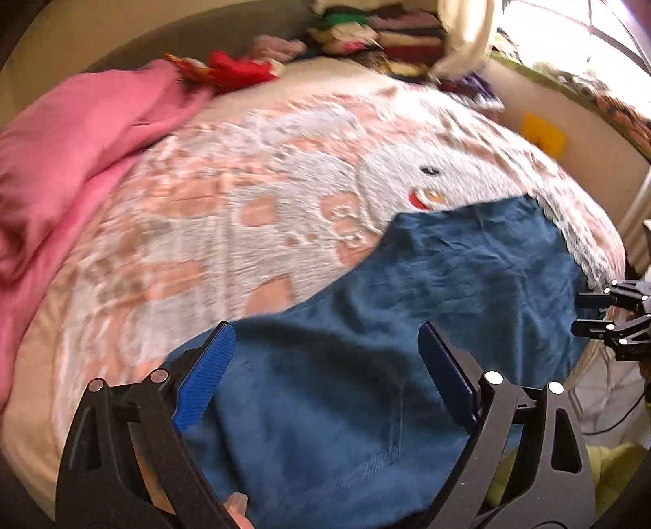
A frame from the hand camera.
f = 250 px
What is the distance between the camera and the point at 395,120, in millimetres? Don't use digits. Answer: four hundred forty millimetres
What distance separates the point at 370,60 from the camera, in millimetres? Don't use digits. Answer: one thousand one hundred ninety-two millimetres
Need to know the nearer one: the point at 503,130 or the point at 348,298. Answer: the point at 348,298
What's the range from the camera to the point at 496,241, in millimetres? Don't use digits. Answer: two hundred sixteen millimetres
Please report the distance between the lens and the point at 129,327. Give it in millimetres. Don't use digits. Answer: one hundred ninety millimetres
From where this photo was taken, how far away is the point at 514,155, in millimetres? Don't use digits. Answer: three hundred forty-eight millimetres
